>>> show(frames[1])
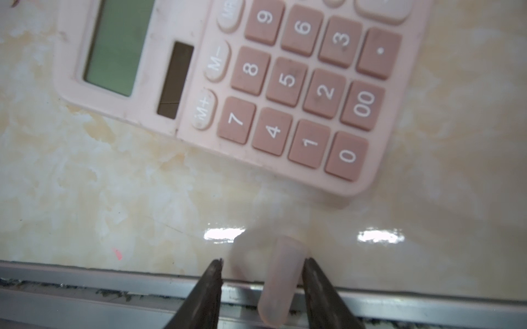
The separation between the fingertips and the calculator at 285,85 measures 85 mm.
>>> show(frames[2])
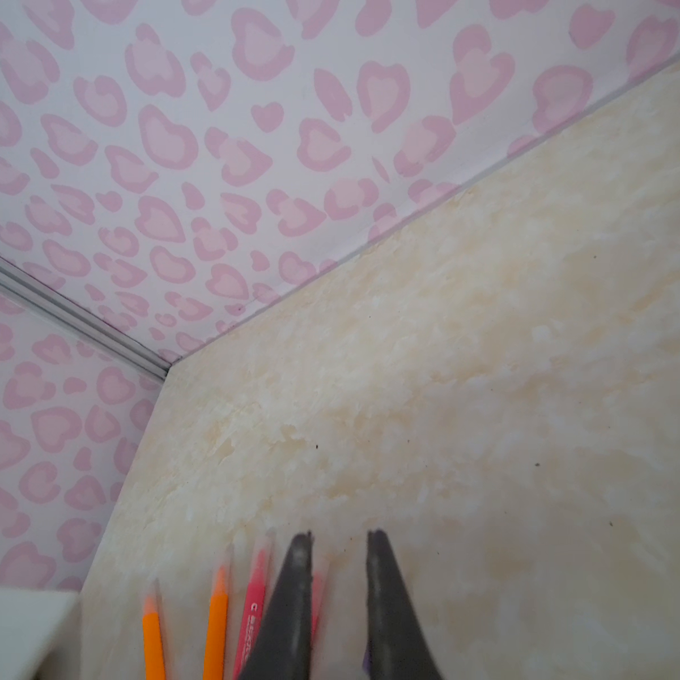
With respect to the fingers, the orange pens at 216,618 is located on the left.
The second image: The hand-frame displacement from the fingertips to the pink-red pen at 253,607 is 65 mm to the left, 237 mm down and 127 mm forward.
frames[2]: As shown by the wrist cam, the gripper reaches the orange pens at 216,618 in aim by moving down.
